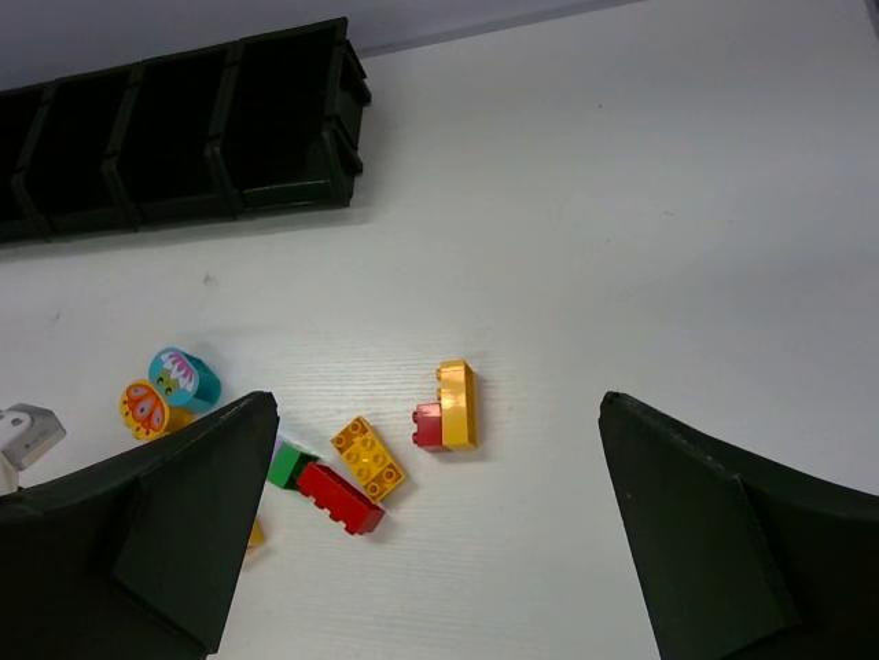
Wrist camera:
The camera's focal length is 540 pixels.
Question: Would you be wrong to say the green brick at (289, 464) is in neither the centre nor the right of the picture?
Answer: no

Question: Hooking the green brick at (289, 464) and towing it rightward across the picture would take it which way, away from the centre or toward the centre?
Answer: toward the centre

